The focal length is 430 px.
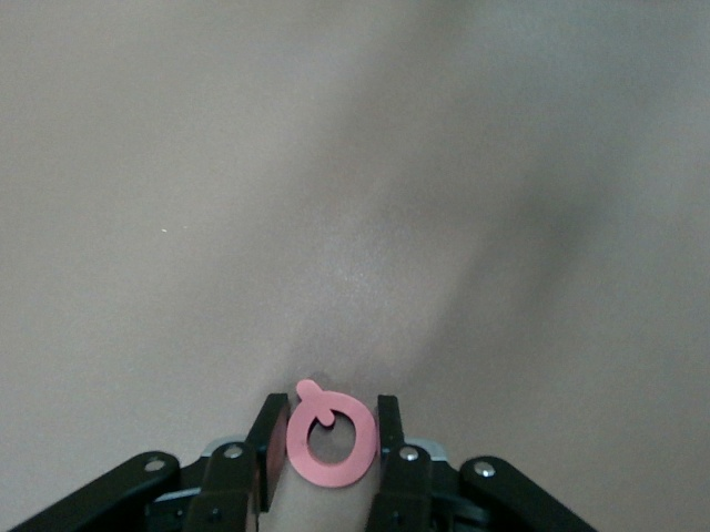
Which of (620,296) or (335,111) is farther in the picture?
(335,111)

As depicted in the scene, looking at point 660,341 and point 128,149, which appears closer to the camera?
point 660,341

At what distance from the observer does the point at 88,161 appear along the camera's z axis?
190 millimetres

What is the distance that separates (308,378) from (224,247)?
0.07 meters

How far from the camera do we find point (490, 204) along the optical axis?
0.18 meters

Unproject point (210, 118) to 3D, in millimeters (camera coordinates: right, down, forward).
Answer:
(-68, -70, 196)

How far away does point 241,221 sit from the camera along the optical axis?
0.18 meters

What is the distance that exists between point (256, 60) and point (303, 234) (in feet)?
0.30

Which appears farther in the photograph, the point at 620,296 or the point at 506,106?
the point at 506,106

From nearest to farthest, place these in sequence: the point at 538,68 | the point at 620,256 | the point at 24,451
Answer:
the point at 24,451 → the point at 620,256 → the point at 538,68

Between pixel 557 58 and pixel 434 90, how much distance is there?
0.209 ft

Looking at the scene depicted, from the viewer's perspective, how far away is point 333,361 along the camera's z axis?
0.17m

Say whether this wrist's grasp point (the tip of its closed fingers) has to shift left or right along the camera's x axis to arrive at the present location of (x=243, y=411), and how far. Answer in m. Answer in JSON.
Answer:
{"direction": "left", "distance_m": 0.033}

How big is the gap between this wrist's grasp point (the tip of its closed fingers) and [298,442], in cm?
1.6

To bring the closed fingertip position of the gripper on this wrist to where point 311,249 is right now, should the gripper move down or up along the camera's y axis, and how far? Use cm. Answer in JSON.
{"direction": "up", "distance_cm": 7.1}

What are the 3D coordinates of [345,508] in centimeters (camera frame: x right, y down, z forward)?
(-0.5, 8.5, 15.3)

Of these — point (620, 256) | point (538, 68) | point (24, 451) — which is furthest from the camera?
point (538, 68)

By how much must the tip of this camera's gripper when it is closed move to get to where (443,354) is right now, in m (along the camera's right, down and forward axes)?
(0.043, -0.030, 0.004)

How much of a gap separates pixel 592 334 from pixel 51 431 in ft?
0.69

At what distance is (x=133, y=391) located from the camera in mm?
163

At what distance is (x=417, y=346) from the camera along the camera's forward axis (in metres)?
0.17

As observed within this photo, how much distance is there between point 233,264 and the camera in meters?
0.18

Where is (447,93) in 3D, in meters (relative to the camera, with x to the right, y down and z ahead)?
(0.042, -0.083, 0.201)

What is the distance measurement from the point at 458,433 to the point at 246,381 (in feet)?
0.27

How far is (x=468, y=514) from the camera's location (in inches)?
4.11

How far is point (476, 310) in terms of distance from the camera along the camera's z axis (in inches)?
6.80

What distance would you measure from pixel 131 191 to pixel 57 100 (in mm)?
62
